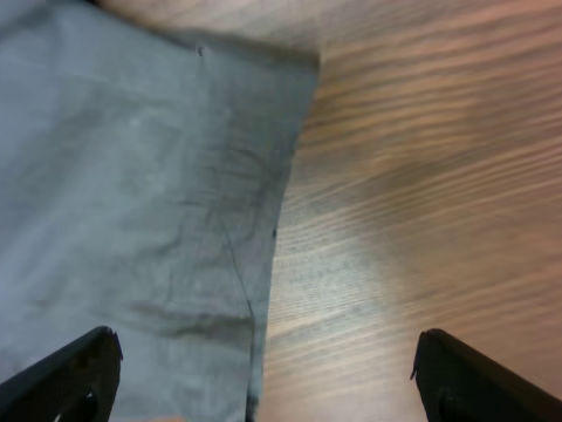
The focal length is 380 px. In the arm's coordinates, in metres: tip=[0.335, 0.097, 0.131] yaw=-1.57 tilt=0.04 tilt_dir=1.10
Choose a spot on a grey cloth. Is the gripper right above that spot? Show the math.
Grey cloth: at (97, 134)
Spot straight below the gripper: (277, 173)
Error right in the picture ~ -0.106 m
Error up in the picture ~ 0.021 m
Picture right, in the arm's axes = (cos(yaw), sin(yaw)) = (cos(-1.57), sin(-1.57)) = (0.001, -1.000)
Picture up, in the arm's axes = (-sin(yaw), cos(yaw)) = (1.000, 0.001)
Move = error right * picture right + error up * picture up = -0.106 * (0.001, -1.000) + 0.021 * (1.000, 0.001) = (0.021, 0.106) m
New position = tip + move = (0.335, 0.097) + (0.021, 0.106) = (0.356, 0.203) m
Length of the move = sqrt(0.021**2 + 0.106**2) = 0.108 m
Lined up (within 0.02 m)? 0.108 >= 0.02, so no
